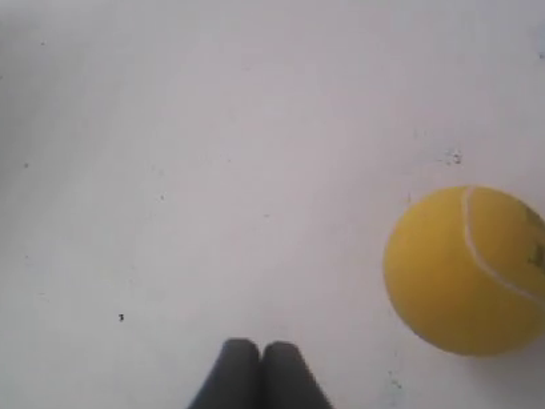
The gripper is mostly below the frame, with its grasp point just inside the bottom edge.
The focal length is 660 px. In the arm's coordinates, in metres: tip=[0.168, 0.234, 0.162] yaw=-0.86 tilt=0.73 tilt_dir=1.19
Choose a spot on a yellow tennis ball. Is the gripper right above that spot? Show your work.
Yellow tennis ball: at (473, 275)
Spot straight below the gripper: (400, 401)
Gap right in the picture ≈ 0.034 m
Gap up in the picture ≈ 0.037 m
Picture right, in the arm's axes = (cos(yaw), sin(yaw)) = (cos(-0.86), sin(-0.86)) = (0.652, -0.758)
Picture up, in the arm's axes = (-sin(yaw), cos(yaw)) = (0.758, 0.652)
Move = gap right × picture right + gap up × picture up = 0.034 × (0.652, -0.758) + 0.037 × (0.758, 0.652) = (0.050, -0.002) m
New position = tip + move = (0.168, 0.234) + (0.050, -0.002) = (0.218, 0.232) m
Distance to move = √(0.050² + (-0.002)²) = 0.050 m
Lined up (within 0.02 m)? 0.050 ≥ 0.02, so no
